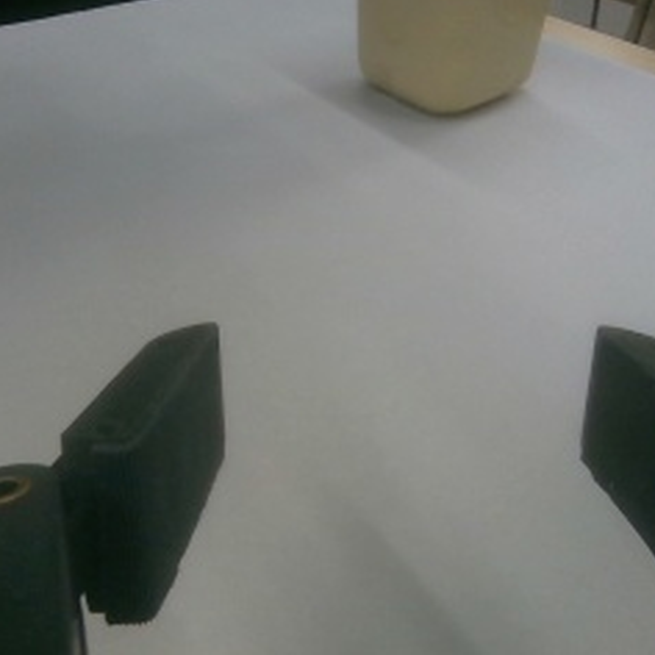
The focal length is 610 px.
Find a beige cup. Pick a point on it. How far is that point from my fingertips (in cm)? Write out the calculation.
Where the fingertips would meet: pixel (399, 357), depth: about 11.2 cm
Beige cup: pixel (448, 37), depth: about 29.9 cm
Forward = object depth - fingertip depth = 29.9 - 11.2 = 18.7 cm
Right of the fingertips: about 3.9 cm
Down from the fingertips: about -14.8 cm
Total distance = sqrt(forward^2 + right^2 + down^2) = sqrt(18.7^2 + 3.9^2 + (-14.8)^2) = 24.2 cm
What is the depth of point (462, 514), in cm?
16.7
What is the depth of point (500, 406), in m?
0.194
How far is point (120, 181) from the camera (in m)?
0.286
